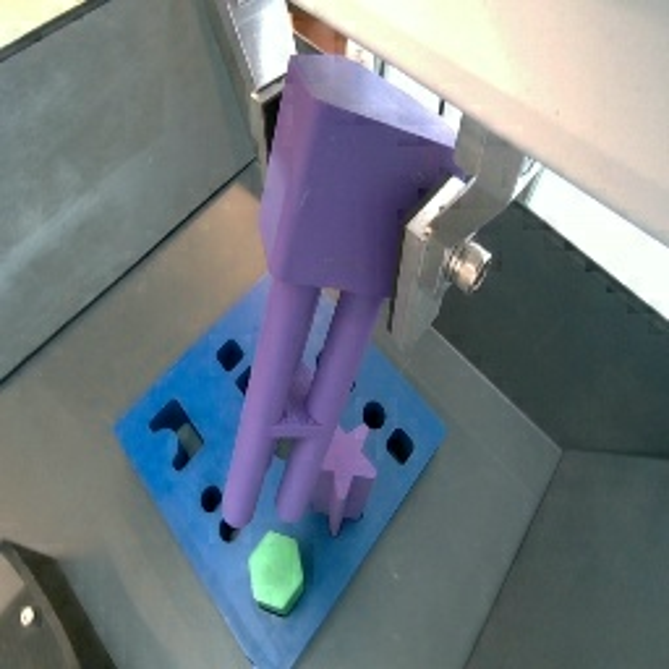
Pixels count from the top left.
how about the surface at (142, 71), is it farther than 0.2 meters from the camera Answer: yes
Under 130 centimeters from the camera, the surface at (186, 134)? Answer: yes
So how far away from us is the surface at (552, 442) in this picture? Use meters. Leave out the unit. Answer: 0.446
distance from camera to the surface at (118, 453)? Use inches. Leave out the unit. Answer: 16.7
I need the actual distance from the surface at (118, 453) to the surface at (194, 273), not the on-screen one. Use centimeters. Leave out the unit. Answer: 18.4
